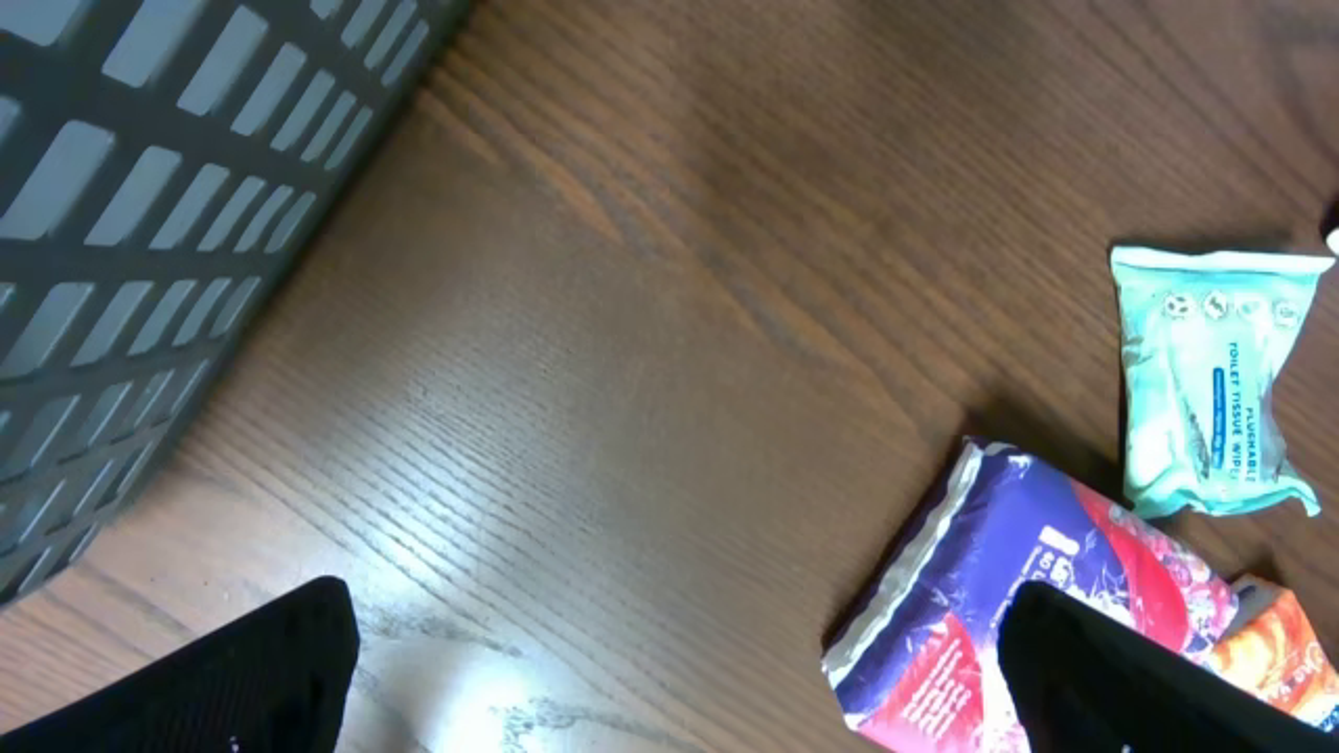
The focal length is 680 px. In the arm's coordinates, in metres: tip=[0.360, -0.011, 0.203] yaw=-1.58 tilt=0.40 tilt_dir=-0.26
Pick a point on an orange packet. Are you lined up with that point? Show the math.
Orange packet: pixel (1266, 657)
Where the gripper would land: (623, 420)
Error right in the picture ≈ 0.292 m
Error up in the picture ≈ -0.104 m
Picture right, in the arm's axes = (cos(yaw), sin(yaw)) = (cos(-1.58), sin(-1.58)) = (-0.009, -1.000)
Picture up, in the arm's axes = (-sin(yaw), cos(yaw)) = (1.000, -0.009)
Move = error right × picture right + error up × picture up = 0.292 × (-0.009, -1.000) + (-0.104) × (1.000, -0.009) = (-0.107, -0.291) m
New position = tip + move = (0.360, -0.011) + (-0.107, -0.291) = (0.253, -0.302) m
Length of the move = √((-0.107)² + (-0.291)²) = 0.310 m
Lined up (within 0.02 m)? 0.310 ≥ 0.02, so no
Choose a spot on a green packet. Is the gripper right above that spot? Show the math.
Green packet: pixel (1216, 304)
Where the gripper would land: (623, 420)
Error right in the picture ≈ 0.256 m
Error up in the picture ≈ 0.055 m
Picture right, in the arm's axes = (cos(yaw), sin(yaw)) = (cos(-1.58), sin(-1.58)) = (-0.009, -1.000)
Picture up, in the arm's axes = (-sin(yaw), cos(yaw)) = (1.000, -0.009)
Move = error right × picture right + error up × picture up = 0.256 × (-0.009, -1.000) + 0.055 × (1.000, -0.009) = (0.053, -0.256) m
New position = tip + move = (0.360, -0.011) + (0.053, -0.256) = (0.413, -0.267) m
Length of the move = √(0.053² + (-0.256)²) = 0.261 m
Lined up (within 0.02 m)? 0.261 ≥ 0.02, so no
